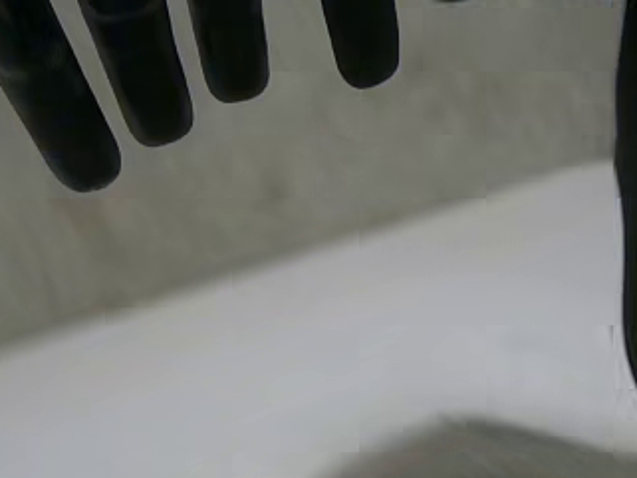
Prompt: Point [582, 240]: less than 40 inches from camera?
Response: yes

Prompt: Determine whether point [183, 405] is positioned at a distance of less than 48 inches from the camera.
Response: yes

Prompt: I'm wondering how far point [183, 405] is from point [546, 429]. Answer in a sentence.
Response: The distance separating point [546, 429] and point [183, 405] is roughly 9.1 inches.

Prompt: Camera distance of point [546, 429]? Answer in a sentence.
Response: The range from the camera to point [546, 429] is 14.4 inches.

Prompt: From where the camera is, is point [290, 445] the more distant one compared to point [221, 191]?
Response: no

